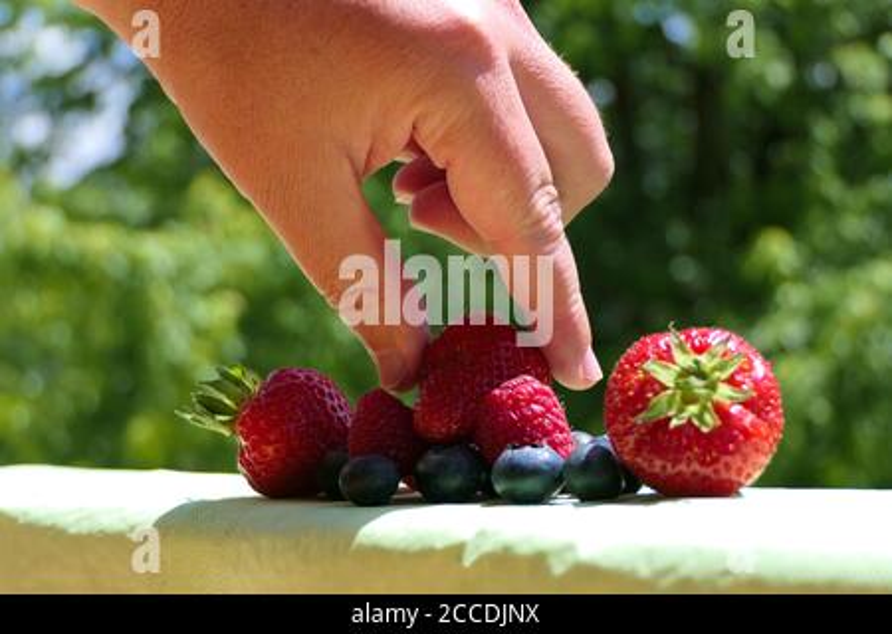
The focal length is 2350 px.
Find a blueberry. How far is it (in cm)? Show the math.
Pixel: (528, 474)
Edge pixels: (492, 480), (561, 468)
Apparent size = sqrt((561 - 492)**2 + (480 - 468)**2) = 70 px
Physical size ~ 1.6 cm
Distance from the camera = focal length * physical size / apparent size = 2350 * 1.6 / 70 = 53.7 cm
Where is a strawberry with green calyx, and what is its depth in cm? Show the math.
Pixel: (274, 424)
Edge pixels: (195, 393), (343, 448)
Apparent size = sqrt((343 - 195)**2 + (448 - 393)**2) = 158 px
Physical size ~ 3.9 cm
Distance from the camera = focal length * physical size / apparent size = 2350 * 3.9 / 158 = 58.0 cm
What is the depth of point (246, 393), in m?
0.592
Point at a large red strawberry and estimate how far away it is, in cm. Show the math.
Pixel: (694, 413)
Edge pixels: (607, 383), (780, 438)
Apparent size = sqrt((780 - 607)**2 + (438 - 383)**2) = 182 px
Physical size ~ 4.2 cm
Distance from the camera = focal length * physical size / apparent size = 2350 * 4.2 / 182 = 54.2 cm
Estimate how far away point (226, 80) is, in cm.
53.7
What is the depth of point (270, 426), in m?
0.571
